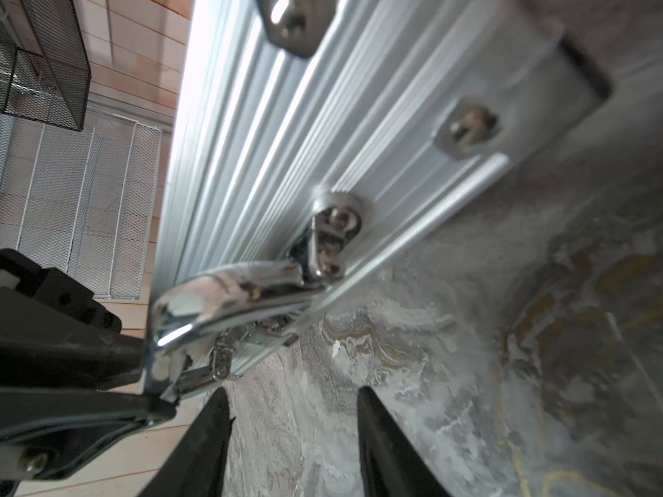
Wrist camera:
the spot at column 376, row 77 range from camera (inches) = 2
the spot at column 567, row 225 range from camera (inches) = 4
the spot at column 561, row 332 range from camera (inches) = 4
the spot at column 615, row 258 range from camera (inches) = 4
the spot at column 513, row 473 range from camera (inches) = 4
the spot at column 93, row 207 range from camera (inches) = 20
